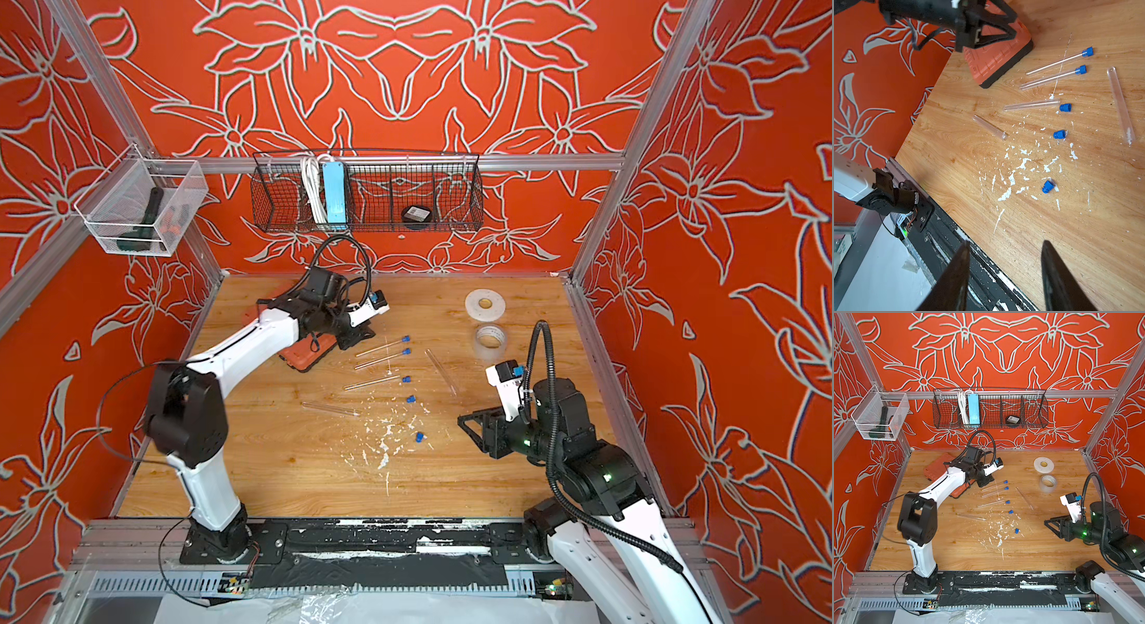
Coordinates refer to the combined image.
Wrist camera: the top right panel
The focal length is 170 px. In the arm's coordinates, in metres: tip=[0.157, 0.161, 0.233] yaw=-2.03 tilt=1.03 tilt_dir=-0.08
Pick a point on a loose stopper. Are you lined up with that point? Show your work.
Loose stopper: pixel (1065, 108)
Spot straight below the gripper: (1084, 246)
Gap right in the picture ≈ 0.009 m, ignoring height (the point only appears left of the landing spot because of the viewpoint)
Gap up in the picture ≈ 0.235 m
Picture right, in the arm's axes = (cos(yaw), sin(yaw)) = (cos(-2.03), sin(-2.03)) = (-0.443, -0.896)
Picture up, in the arm's axes = (-sin(yaw), cos(yaw)) = (0.896, -0.443)
Move = gap right · picture right + gap up · picture up = 0.009 · (-0.443, -0.896) + 0.235 · (0.896, -0.443) = (0.207, -0.112) m
Goal = tip + move = (0.157, 0.161) + (0.207, -0.112) = (0.364, 0.049) m
Distance to move = √(0.207² + (-0.112)²) = 0.235 m
Lined up (within 0.02 m)? 0.235 ≥ 0.02, so no
